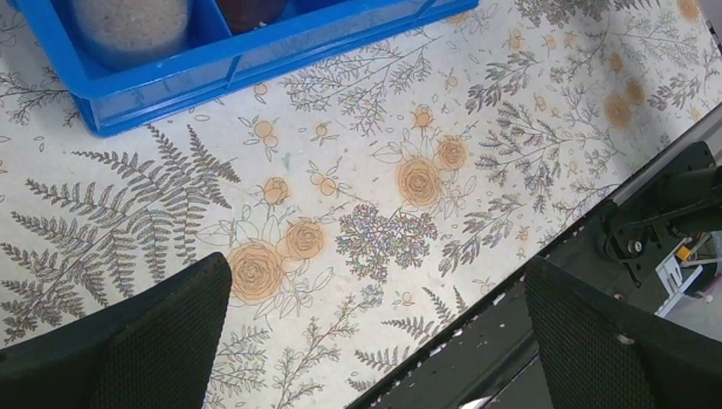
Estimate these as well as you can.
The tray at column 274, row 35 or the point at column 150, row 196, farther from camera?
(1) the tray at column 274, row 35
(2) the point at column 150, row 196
(2) the point at column 150, row 196
